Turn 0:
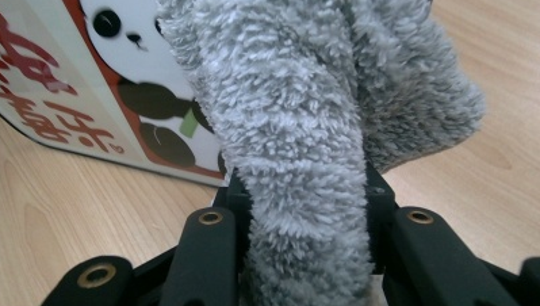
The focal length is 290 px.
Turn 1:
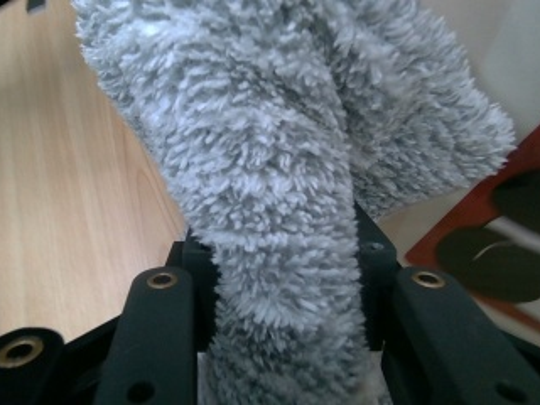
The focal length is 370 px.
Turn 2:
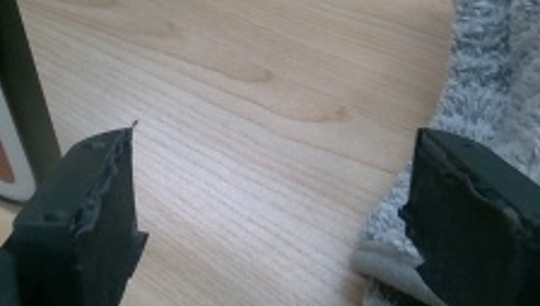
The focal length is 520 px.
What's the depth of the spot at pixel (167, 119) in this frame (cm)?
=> 20.4
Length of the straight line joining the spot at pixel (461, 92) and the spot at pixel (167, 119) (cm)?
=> 10.7
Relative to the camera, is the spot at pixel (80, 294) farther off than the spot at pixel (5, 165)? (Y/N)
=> N
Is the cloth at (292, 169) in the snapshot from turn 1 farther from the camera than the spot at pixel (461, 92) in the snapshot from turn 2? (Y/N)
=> N
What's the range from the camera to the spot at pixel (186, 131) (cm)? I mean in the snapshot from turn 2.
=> 20.2
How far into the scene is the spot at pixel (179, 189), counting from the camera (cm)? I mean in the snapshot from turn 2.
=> 19.1
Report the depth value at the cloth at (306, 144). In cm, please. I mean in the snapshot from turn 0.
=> 7.1
